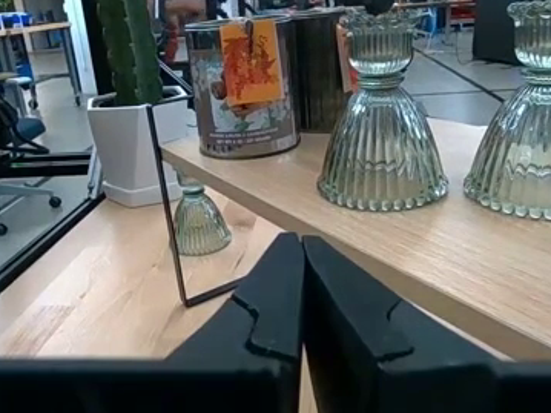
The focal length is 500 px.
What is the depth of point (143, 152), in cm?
65.6
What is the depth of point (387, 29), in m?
0.237
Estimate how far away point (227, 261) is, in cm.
51.2
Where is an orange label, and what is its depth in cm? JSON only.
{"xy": [250, 51], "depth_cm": 31.6}
